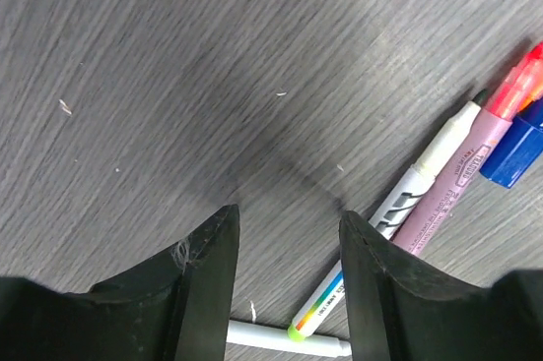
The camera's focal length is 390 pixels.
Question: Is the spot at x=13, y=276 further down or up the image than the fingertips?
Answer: Down

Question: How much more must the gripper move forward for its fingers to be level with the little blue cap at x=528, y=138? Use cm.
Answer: About 0.7 cm

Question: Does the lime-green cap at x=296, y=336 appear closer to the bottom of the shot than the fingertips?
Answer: Yes

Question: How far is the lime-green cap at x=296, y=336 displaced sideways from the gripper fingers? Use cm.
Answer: 0.5 cm to the right

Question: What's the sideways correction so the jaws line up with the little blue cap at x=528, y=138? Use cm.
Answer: 8.2 cm to the right

